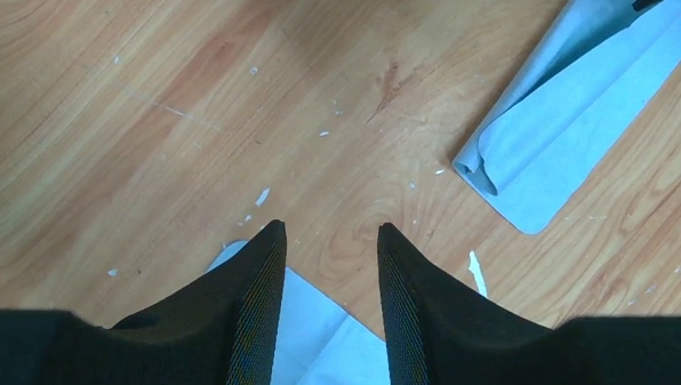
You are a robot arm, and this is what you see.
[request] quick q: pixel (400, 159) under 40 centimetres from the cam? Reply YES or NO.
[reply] YES
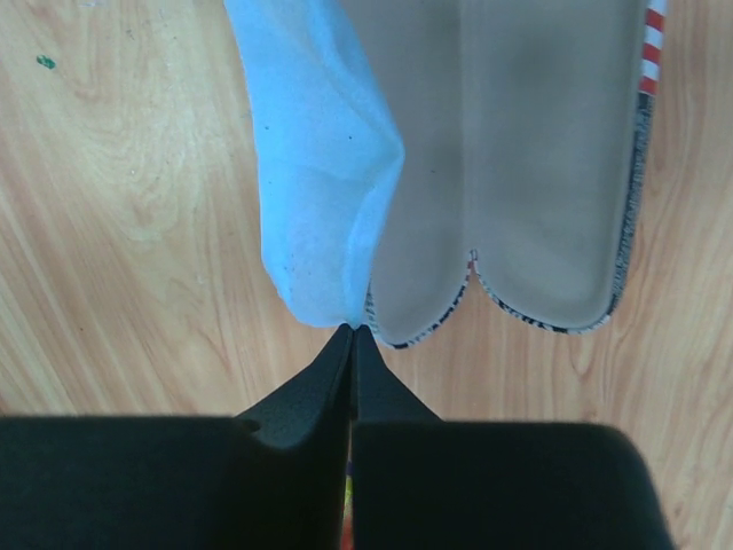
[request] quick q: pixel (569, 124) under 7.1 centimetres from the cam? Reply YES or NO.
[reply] NO
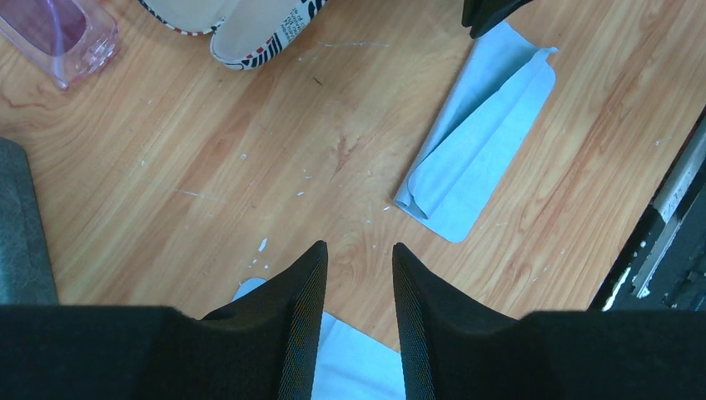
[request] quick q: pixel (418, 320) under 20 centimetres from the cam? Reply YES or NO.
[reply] YES
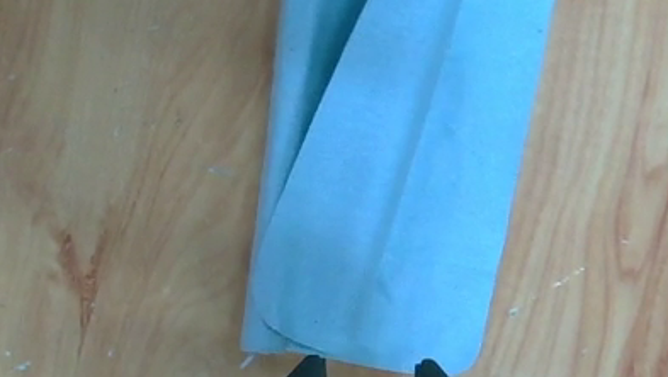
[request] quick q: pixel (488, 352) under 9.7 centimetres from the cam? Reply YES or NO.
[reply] NO
